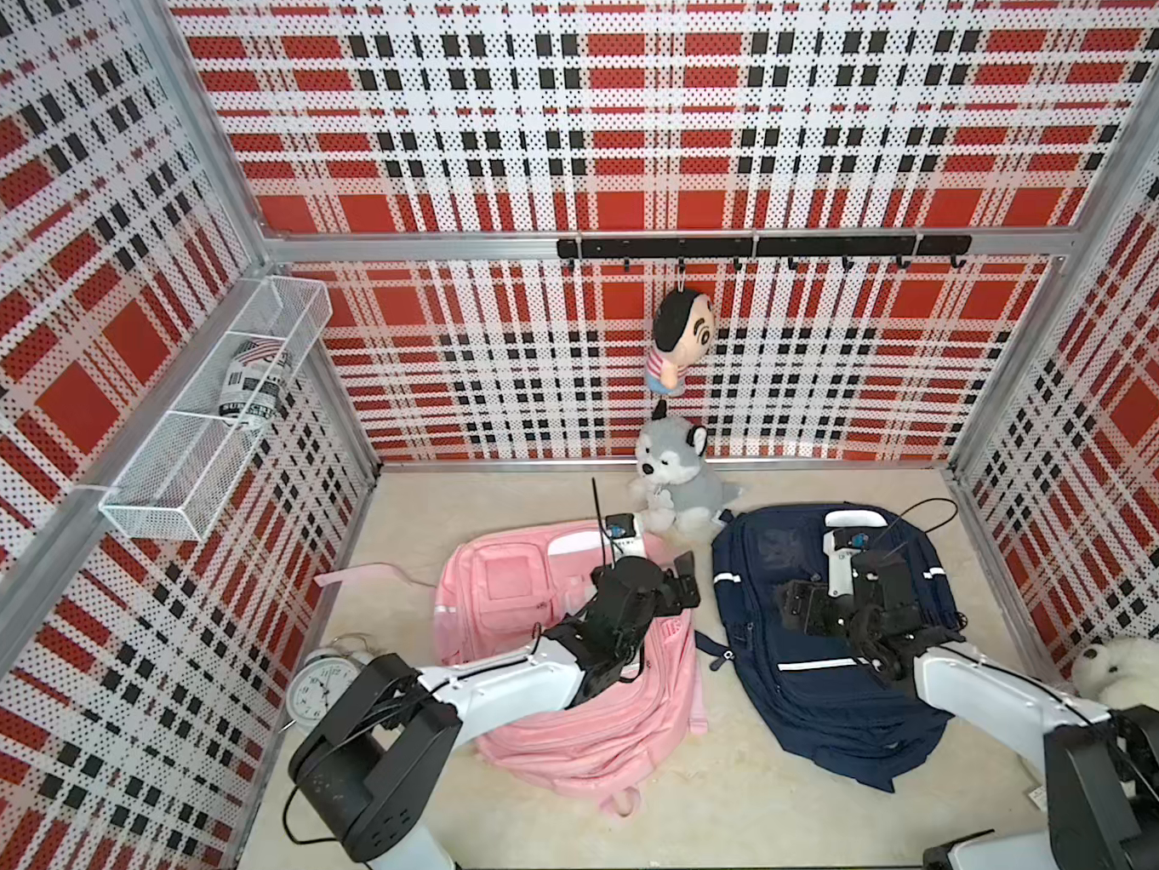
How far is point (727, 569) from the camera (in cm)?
104.2
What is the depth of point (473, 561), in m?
0.999
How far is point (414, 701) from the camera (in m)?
0.498
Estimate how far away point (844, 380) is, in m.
1.155
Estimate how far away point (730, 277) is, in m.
0.985
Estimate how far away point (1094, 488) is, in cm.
91.7
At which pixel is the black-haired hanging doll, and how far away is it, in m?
(685, 317), 0.920 m
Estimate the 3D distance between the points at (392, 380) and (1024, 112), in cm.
103.3
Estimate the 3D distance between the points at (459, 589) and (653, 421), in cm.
40.8
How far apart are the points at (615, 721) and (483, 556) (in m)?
0.341
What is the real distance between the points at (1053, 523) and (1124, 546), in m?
0.158
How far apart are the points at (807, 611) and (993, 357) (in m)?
0.641
